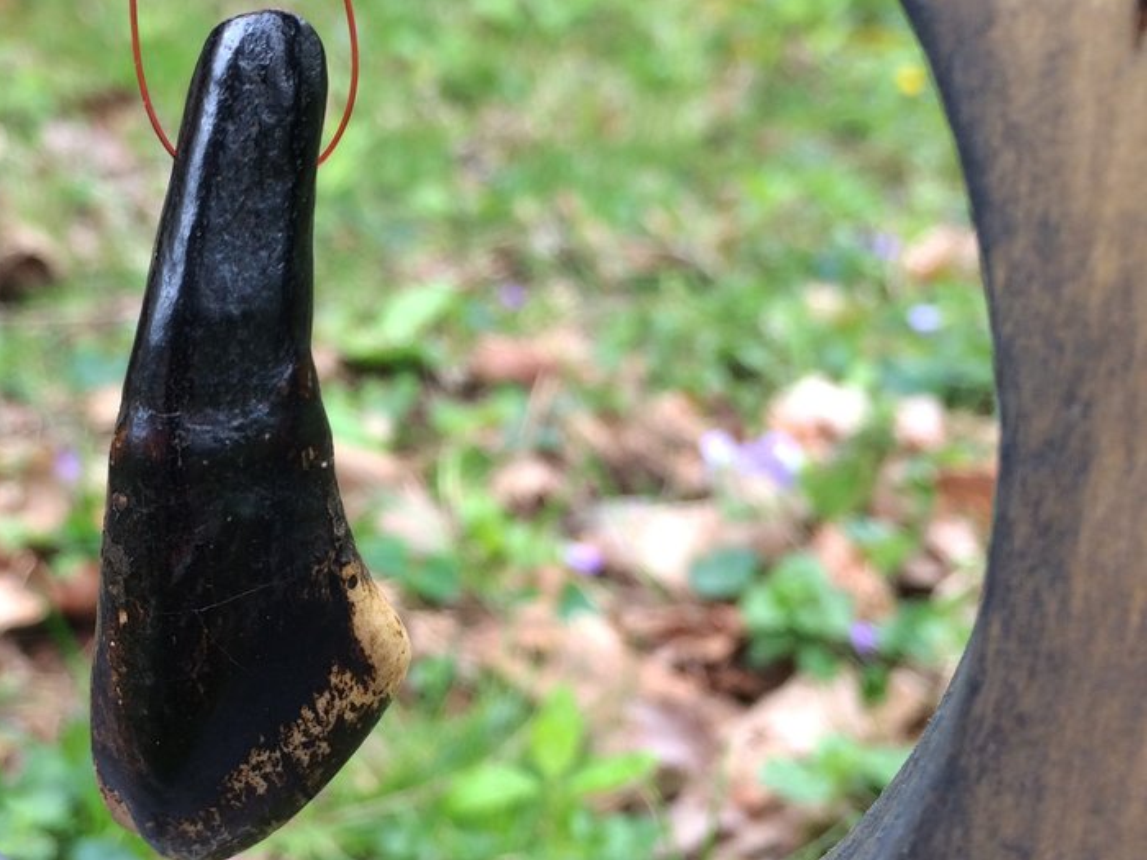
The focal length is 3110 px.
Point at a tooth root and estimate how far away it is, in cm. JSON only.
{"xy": [235, 485], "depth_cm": 16.2}
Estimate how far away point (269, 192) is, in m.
0.161
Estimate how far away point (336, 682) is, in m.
0.170
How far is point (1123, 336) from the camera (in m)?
0.137
